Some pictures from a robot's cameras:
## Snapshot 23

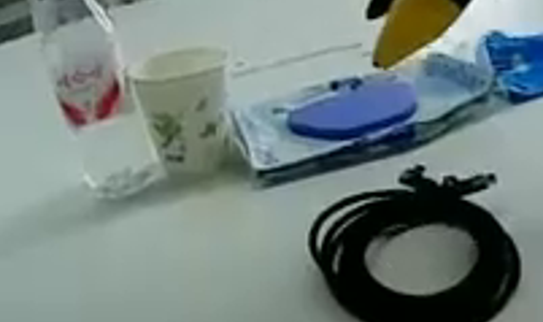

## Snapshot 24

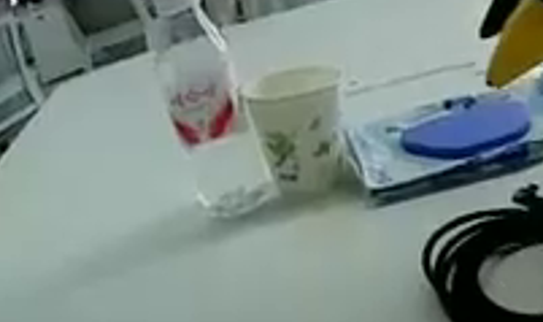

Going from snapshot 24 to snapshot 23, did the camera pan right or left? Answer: right
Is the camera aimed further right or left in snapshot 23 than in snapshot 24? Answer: right
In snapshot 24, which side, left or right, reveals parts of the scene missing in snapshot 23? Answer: left
